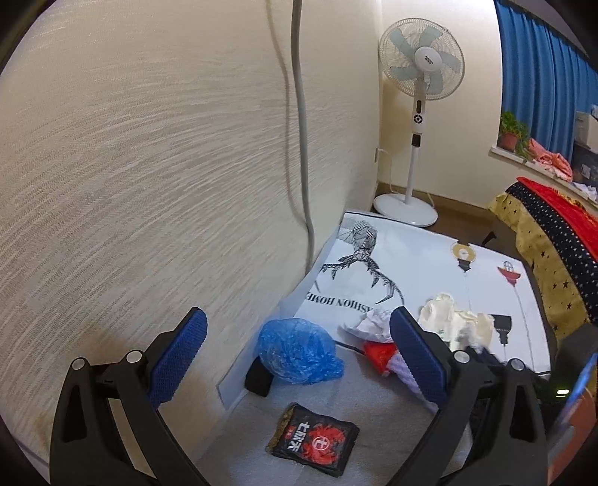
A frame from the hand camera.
1. How far away does the spot at <247, 184> sit from the point where this was shot? A rough figure will do.
0.17 m.
2. What's the distance to the spot at <197, 86> from the camera position? A rough figure will do.
0.10 m.
3. Distance of the spot at <197, 86> relative to the spot at <225, 351>? A rough figure will do.
0.20 m.
4. Range to the spot at <225, 351>? A rough figure will do.
0.18 m.
5. Under 0.8 m from the camera, the spot at <450, 151>?
No.
6. Along the viewing direction, how far away is the spot at <270, 291>? A rough figure will do.
0.25 m.
7. How much distance separates the camera from the spot at <328, 236>? A rough figure will do.
0.44 m.
